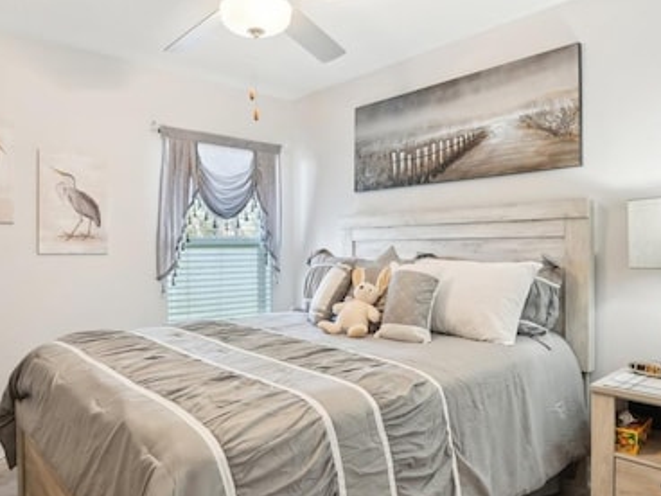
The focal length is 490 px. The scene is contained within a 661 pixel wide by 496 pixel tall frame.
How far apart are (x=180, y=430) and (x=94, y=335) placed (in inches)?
49.8

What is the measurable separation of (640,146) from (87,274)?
330 cm

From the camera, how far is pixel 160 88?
3.58 meters

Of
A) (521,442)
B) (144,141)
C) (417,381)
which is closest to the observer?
(417,381)

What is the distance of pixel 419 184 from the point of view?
3.53m

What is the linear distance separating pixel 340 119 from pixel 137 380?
9.97 ft

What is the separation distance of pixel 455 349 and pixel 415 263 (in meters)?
0.84

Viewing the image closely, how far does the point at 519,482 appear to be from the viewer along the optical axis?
1.98m

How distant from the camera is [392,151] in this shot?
3.70 meters

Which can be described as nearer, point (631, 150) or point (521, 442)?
point (521, 442)

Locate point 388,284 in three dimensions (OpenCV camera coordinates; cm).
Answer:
(30, 20, 263)

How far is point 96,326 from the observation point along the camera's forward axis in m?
3.24

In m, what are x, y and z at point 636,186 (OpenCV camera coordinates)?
(1.51, -0.30, 2.57)

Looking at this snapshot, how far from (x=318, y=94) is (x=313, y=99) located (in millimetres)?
81

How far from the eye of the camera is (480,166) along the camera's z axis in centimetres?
318

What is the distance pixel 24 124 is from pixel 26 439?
6.35ft

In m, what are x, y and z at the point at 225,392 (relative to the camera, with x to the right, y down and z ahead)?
(-0.32, 0.44, 1.45)

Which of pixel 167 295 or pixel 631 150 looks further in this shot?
pixel 167 295

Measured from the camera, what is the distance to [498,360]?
81.5 inches

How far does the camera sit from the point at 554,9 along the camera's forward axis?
2.87 meters

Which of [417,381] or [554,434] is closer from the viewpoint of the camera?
[417,381]

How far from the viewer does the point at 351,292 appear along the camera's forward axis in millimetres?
2925

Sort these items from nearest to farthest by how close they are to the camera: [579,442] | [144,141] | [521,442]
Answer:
[521,442] < [579,442] < [144,141]
